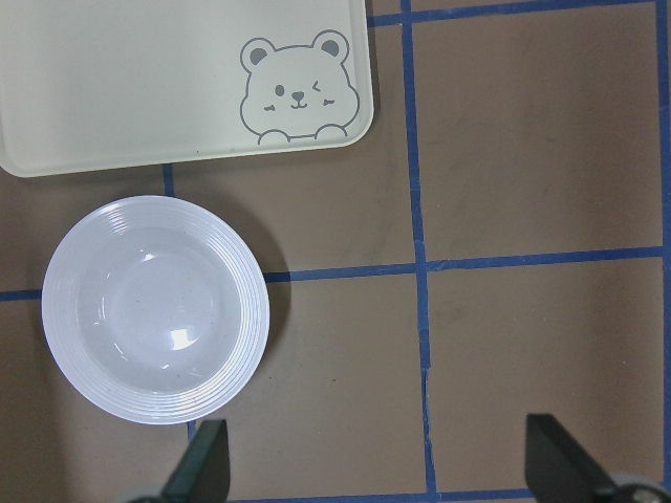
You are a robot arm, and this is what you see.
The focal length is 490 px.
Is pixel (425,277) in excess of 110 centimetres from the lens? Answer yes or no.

No.

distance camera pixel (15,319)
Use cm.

51.0 centimetres.

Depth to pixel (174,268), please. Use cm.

48.8 centimetres.

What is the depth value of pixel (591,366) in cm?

48.1 centimetres.

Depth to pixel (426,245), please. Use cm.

47.9 centimetres.

